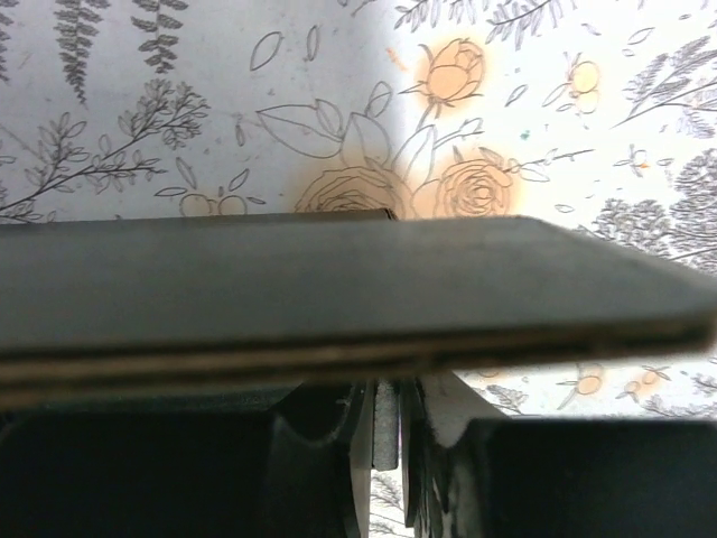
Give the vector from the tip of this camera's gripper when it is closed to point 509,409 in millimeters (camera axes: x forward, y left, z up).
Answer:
(45, -52, -38)

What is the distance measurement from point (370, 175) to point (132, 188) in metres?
0.07

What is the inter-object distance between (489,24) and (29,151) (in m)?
0.14

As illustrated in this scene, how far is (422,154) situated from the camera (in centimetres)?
15.3

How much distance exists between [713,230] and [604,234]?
49 mm

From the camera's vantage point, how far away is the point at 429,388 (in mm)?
92

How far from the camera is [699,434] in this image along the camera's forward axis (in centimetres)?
3.2

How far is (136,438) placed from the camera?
0.03 m

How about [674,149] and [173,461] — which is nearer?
[173,461]

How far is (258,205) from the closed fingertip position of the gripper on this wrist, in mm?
56

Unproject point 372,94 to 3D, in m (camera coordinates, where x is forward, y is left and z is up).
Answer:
(0.145, -0.004, 0.052)

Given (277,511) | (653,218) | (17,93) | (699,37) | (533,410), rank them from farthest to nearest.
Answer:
1. (533,410)
2. (653,218)
3. (699,37)
4. (17,93)
5. (277,511)

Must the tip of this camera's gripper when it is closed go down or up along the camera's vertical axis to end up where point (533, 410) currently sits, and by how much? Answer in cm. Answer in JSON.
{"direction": "down", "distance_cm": 3.9}

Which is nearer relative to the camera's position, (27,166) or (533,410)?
(27,166)

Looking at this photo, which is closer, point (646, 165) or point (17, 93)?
point (17, 93)

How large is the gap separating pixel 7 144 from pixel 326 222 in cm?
8.8

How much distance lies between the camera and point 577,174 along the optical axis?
0.16 m

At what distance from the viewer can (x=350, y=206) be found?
0.15 meters

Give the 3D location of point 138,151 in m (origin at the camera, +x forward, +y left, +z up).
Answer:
(0.141, 0.062, 0.033)

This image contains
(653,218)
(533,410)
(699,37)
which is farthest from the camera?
(533,410)

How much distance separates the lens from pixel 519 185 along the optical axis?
161mm

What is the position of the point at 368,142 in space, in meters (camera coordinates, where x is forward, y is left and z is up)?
(0.149, -0.003, 0.039)

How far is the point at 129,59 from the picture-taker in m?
0.13

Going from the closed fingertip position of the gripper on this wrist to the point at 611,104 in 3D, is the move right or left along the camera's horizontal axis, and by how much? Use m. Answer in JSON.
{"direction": "right", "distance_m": 0.075}

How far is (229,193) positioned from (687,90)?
157 mm

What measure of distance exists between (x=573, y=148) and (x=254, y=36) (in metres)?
0.11

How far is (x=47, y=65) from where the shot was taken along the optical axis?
0.13 m
